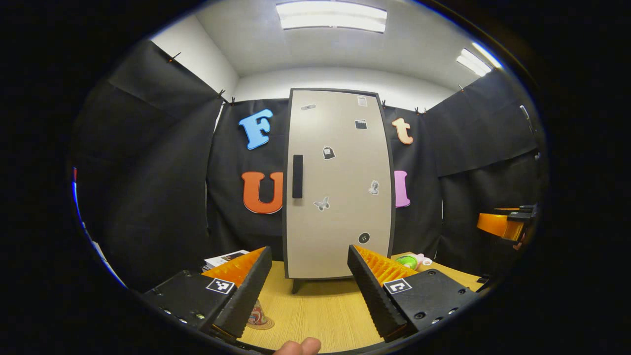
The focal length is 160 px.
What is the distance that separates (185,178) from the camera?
0.705 meters

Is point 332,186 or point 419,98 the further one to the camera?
point 419,98

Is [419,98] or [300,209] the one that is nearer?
[300,209]

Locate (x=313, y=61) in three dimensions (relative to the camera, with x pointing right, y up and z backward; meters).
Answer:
(-0.010, 1.803, -1.563)

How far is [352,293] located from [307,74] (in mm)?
2284

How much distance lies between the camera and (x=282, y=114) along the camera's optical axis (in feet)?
3.613

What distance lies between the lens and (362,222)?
0.473 meters

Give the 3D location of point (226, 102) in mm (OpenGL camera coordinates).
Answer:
(-739, 727, -1019)

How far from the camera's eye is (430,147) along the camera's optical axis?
104.3 cm

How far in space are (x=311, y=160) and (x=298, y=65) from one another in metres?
2.088

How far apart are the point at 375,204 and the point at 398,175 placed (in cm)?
64.5

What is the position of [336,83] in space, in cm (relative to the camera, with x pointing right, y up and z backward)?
(24.7, 122.3, -145.5)

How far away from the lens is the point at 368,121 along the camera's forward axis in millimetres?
534

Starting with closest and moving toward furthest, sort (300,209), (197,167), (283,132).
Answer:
(300,209), (197,167), (283,132)

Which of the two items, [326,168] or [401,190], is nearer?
[326,168]

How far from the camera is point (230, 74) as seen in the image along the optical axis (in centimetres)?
144.3

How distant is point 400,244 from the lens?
35.31 inches

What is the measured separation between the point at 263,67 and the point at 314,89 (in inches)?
72.59

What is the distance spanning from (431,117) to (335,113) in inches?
45.54

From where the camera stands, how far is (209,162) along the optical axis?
902 millimetres

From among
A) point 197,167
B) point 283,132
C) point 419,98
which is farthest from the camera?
point 419,98

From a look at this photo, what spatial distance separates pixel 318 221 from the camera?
1.518ft

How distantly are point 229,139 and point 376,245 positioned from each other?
1.122 metres
